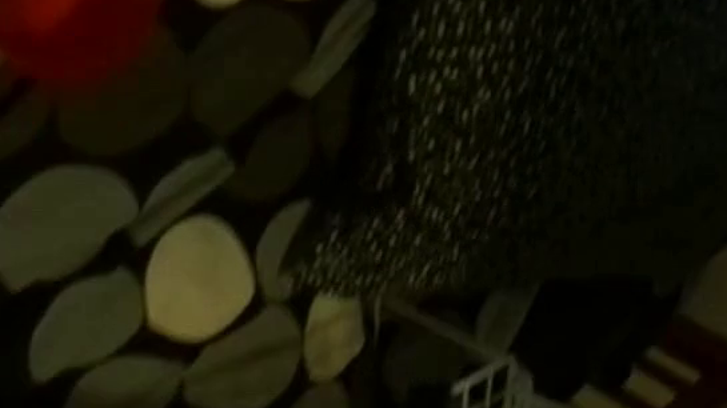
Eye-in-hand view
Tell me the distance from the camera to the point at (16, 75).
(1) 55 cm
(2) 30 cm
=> 1
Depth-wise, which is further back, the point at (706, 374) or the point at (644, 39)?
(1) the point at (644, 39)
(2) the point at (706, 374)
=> 2
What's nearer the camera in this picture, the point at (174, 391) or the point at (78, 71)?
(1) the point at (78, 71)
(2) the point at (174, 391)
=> 1
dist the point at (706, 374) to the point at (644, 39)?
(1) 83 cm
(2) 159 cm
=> 1
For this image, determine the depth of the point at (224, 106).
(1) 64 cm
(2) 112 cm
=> 1
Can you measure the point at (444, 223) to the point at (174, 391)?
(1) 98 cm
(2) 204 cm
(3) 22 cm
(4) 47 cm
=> 3
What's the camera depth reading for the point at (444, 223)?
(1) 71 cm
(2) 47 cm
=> 1
